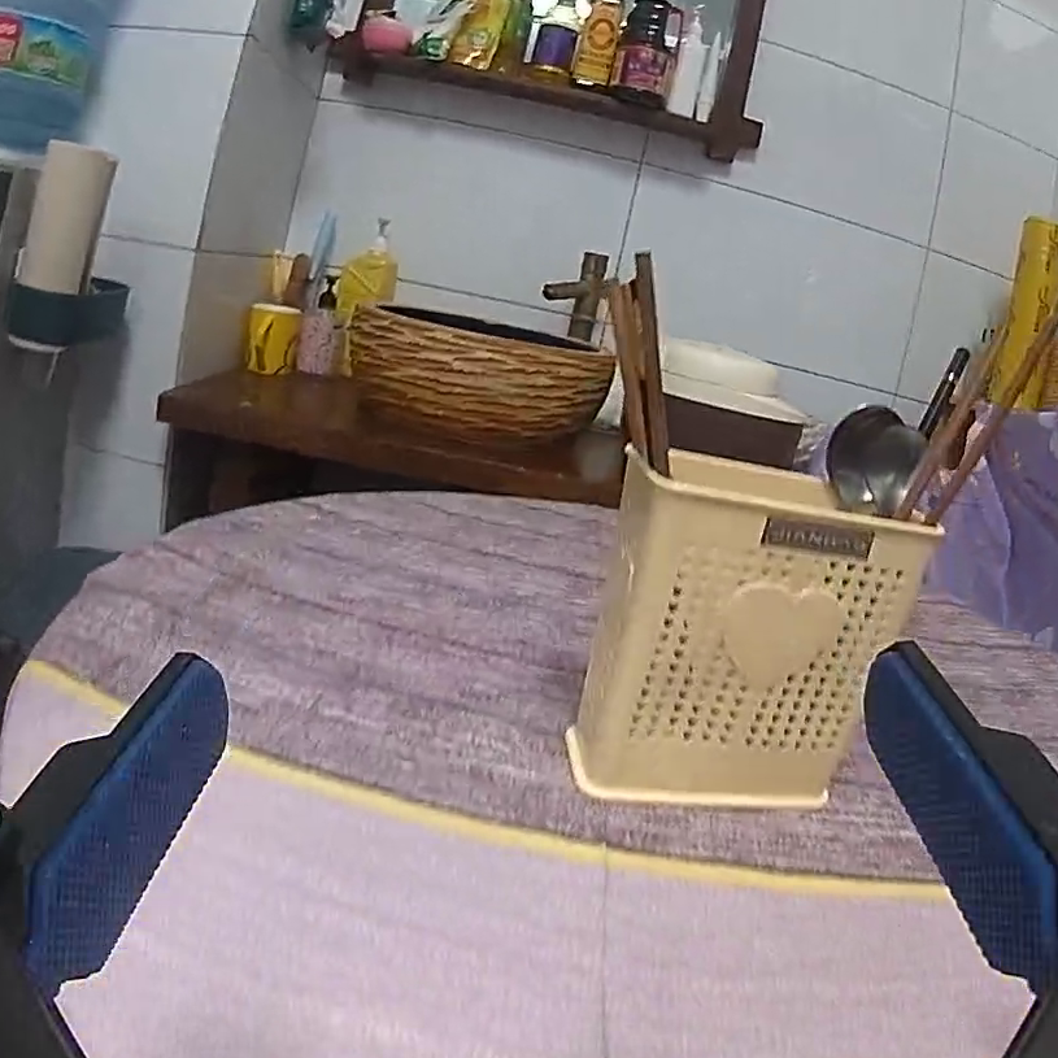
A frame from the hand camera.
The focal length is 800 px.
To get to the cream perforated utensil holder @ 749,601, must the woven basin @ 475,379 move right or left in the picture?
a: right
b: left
a

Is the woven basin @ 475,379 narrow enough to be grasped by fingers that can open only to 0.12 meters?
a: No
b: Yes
a

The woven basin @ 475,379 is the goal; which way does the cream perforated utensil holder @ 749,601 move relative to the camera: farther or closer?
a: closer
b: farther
b

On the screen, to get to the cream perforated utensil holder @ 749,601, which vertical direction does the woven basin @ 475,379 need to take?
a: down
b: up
a

